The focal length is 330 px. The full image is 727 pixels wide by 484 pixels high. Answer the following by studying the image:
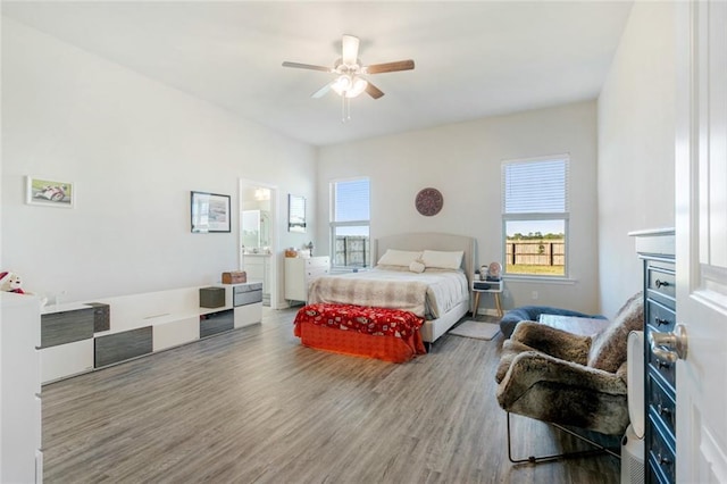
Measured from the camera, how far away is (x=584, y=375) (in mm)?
1595

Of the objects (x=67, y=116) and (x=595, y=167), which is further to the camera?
(x=595, y=167)

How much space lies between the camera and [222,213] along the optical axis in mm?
4855

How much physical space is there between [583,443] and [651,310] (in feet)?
4.36

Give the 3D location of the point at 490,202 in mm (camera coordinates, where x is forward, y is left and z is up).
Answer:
(5340, -2019, 625)

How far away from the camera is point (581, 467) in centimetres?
180

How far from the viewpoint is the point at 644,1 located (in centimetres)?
245

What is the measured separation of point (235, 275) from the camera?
4625 mm

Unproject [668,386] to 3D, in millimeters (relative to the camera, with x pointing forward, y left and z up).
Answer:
(961, -875, -416)

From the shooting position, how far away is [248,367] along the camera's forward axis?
321 cm

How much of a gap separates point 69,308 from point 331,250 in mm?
4392

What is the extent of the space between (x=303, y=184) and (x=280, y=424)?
4.98 meters

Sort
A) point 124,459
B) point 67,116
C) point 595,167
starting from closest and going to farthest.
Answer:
point 124,459 < point 67,116 < point 595,167

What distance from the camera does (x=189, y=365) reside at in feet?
10.7

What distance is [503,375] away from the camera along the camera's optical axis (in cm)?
189

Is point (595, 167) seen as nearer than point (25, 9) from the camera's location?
No

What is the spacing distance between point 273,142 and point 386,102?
2.21 meters

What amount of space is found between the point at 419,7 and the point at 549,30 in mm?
1281

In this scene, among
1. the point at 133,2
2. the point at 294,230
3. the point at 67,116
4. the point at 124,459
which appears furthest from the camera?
the point at 294,230

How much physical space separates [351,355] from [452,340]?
4.25 feet

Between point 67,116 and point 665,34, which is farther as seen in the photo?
point 67,116

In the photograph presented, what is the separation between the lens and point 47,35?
312 centimetres

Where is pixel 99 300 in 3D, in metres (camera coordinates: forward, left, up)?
(3.48, 2.74, -0.61)
